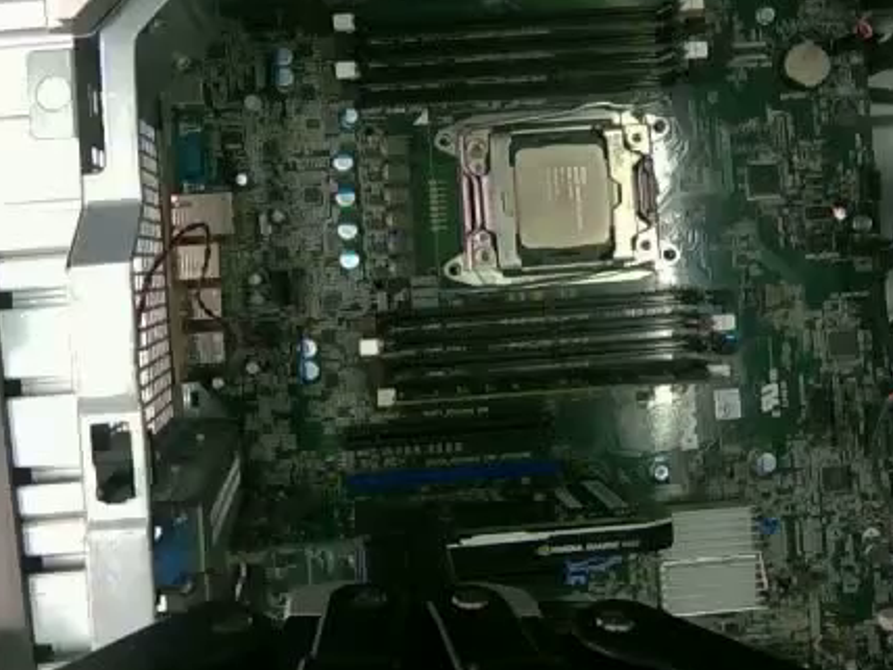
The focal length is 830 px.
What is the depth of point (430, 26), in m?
0.36
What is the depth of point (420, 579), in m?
0.13
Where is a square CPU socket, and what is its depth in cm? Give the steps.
Position in the image: (560, 180)
Edge pixels: (562, 145), (562, 249)
Span in the image = 249 − 145 = 104 px
Physical span ≈ 4.4 cm
Distance from the camera = focal length × physical span ÷ span in the image = 830 × 4.4 ÷ 104 = 35.1 cm
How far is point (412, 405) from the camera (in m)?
0.35
